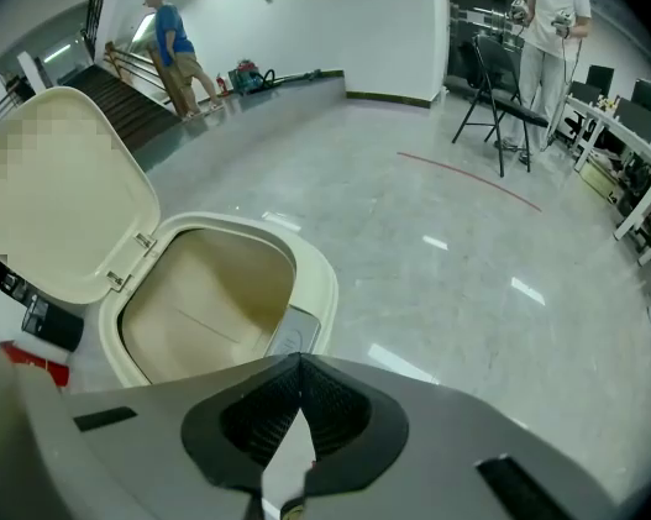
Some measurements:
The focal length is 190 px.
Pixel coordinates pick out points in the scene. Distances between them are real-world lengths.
Give me the direct distance from point 345,218 to point 308,326.
Answer:
~0.645 meters
Could you figure out which of point 424,295 and point 242,141 is farther away?
Answer:
Point 242,141 lies farther out.
Say the depth of point 308,326.
Answer:
It's roughly 0.122 meters from the lens.
Hey, which is nearer the camera, point 302,122 or point 340,152?
Answer:
It looks like point 340,152 is nearer.
Depth-wise, which is further back, point 146,340 or point 345,218?
Answer:
Looks like point 345,218.
